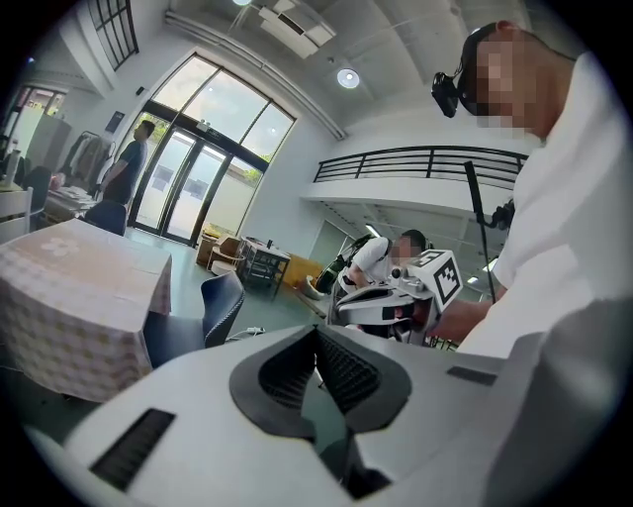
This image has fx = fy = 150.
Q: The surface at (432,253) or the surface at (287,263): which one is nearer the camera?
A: the surface at (432,253)
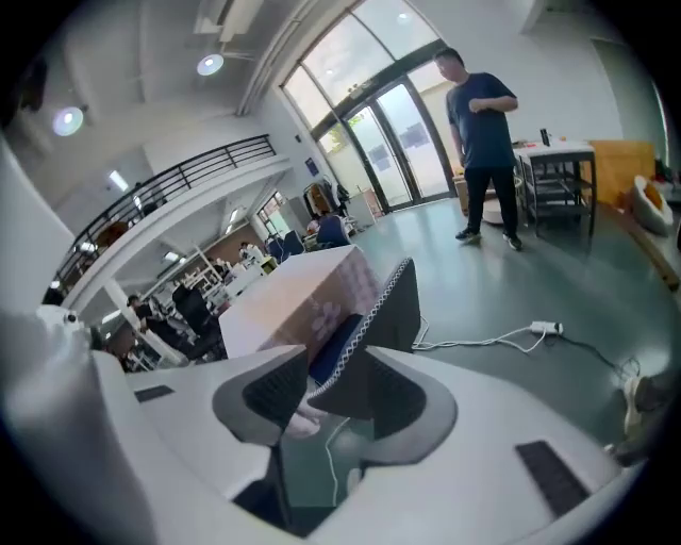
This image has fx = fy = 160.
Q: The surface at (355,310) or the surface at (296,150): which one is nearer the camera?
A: the surface at (355,310)
